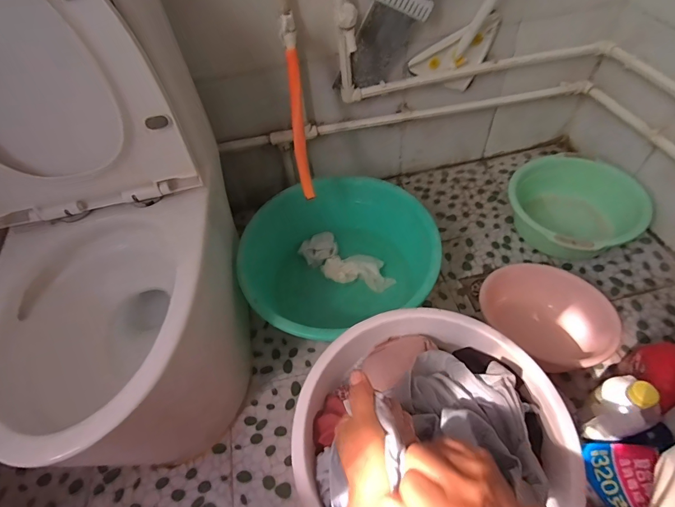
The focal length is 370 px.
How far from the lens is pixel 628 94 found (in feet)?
2.94

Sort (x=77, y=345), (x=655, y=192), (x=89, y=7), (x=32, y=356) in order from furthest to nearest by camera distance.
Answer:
1. (x=655, y=192)
2. (x=77, y=345)
3. (x=32, y=356)
4. (x=89, y=7)

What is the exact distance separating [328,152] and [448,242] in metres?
0.42

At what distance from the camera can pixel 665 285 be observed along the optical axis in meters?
0.88

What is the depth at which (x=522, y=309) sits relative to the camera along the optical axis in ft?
2.86

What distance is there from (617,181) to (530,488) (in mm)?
823

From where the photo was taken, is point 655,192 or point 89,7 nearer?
point 89,7

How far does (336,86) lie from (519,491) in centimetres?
87.0

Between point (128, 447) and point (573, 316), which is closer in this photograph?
point (128, 447)

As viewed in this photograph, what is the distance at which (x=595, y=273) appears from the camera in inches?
36.31

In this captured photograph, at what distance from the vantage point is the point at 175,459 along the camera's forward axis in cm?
74.2

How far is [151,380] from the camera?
0.52m

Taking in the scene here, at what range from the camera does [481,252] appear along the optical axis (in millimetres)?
1006

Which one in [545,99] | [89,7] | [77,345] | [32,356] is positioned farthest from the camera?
[545,99]

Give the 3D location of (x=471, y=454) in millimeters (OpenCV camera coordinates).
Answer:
(109, 163, 304)

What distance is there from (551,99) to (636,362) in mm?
717

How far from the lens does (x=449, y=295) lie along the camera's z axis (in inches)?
37.06

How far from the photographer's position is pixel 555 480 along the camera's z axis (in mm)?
429

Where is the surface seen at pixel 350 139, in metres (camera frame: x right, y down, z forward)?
(0.035, -0.319, 1.050)

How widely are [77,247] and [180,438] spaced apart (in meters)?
0.42

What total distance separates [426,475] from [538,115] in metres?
1.12

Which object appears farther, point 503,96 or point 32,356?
point 503,96

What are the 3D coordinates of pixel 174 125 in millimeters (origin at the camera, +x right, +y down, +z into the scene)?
(-268, -211, 614)
